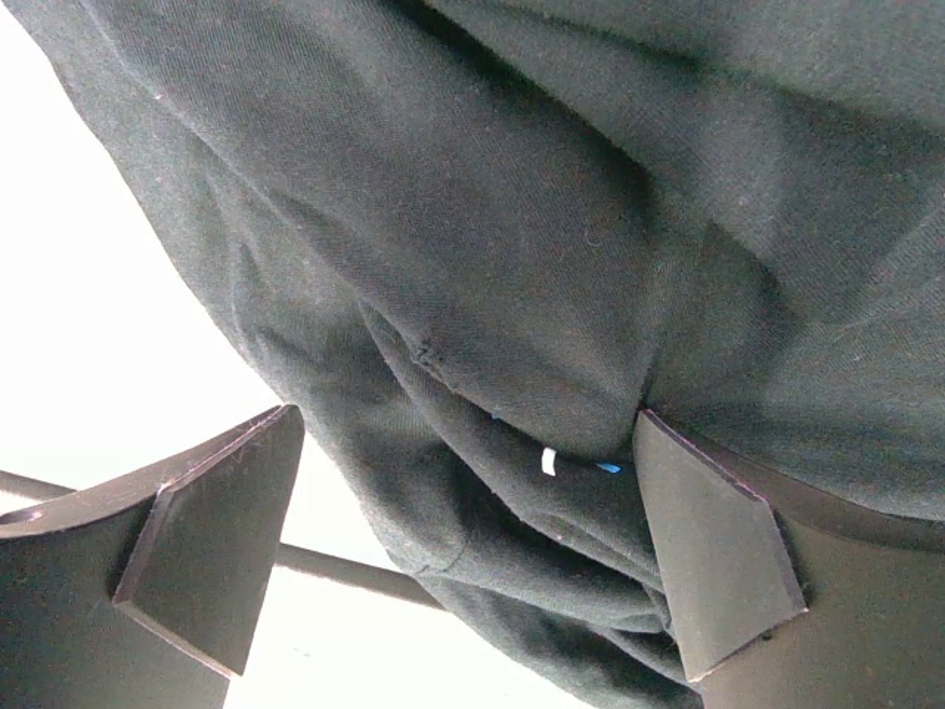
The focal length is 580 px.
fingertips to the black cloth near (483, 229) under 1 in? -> no
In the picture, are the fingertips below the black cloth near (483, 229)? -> yes
